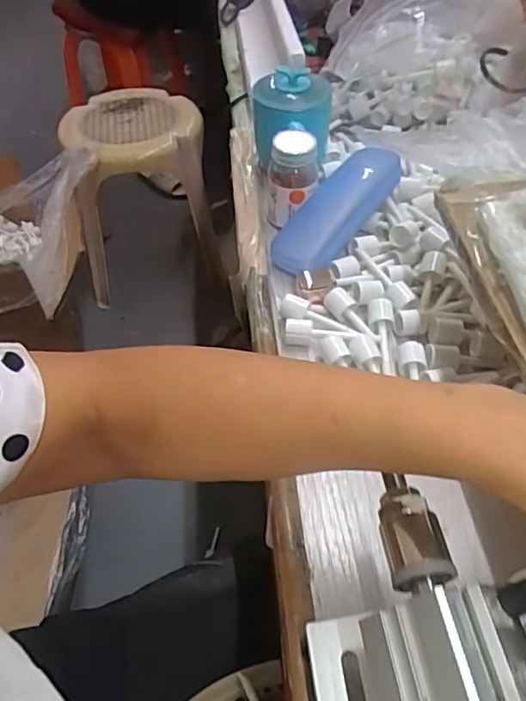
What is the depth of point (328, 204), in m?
0.494
